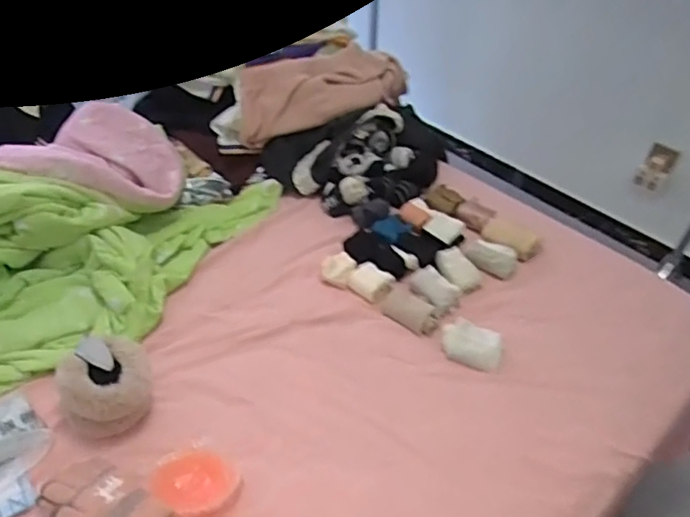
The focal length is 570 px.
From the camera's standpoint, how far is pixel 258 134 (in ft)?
4.454

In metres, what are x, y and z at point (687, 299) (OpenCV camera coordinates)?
(0.678, 0.081, 1.195)

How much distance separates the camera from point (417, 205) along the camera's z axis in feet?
4.318

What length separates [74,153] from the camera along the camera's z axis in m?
1.097

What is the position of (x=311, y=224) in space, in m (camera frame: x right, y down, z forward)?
(-0.077, -0.076, 1.298)

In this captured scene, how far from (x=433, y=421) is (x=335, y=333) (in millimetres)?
243

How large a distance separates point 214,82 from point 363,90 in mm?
368

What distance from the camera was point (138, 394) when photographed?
0.854 m

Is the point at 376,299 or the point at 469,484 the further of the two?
the point at 376,299

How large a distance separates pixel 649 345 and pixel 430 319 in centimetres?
40.4

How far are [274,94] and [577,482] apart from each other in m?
0.998

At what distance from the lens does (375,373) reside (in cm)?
100.0

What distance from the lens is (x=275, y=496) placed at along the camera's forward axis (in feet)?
2.751

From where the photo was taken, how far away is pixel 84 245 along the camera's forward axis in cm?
105.2

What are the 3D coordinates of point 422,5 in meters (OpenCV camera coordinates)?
(0.279, -0.922, 2.111)

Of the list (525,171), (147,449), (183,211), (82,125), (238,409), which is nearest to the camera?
(147,449)

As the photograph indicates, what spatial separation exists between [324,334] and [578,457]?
18.22 inches

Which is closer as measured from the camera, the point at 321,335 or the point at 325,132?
the point at 321,335

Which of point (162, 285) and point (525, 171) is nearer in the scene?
point (162, 285)

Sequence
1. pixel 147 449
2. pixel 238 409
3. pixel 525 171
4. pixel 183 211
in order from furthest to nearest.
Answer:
pixel 525 171, pixel 183 211, pixel 238 409, pixel 147 449

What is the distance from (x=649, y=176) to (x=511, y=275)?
3.756 ft

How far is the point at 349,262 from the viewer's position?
116.3 cm

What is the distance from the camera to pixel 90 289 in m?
1.059
